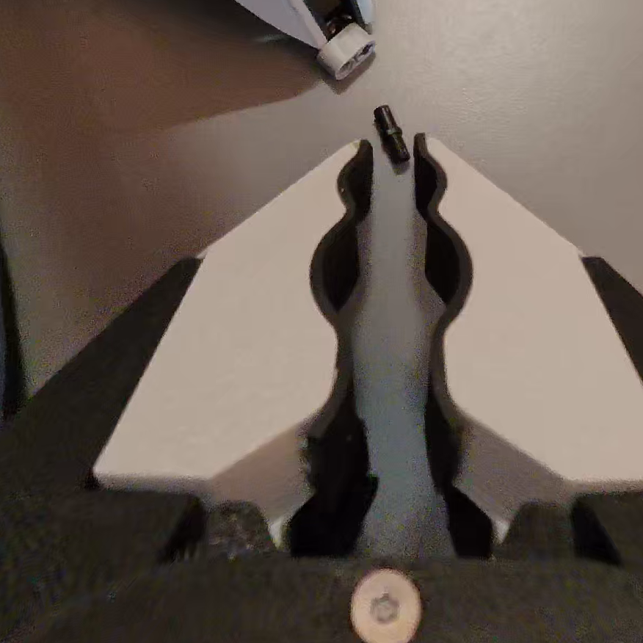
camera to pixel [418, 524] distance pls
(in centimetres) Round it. 15 cm
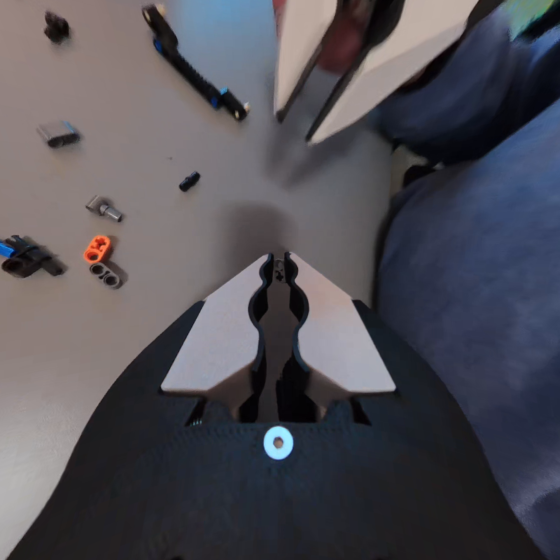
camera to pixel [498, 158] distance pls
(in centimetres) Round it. 17 cm
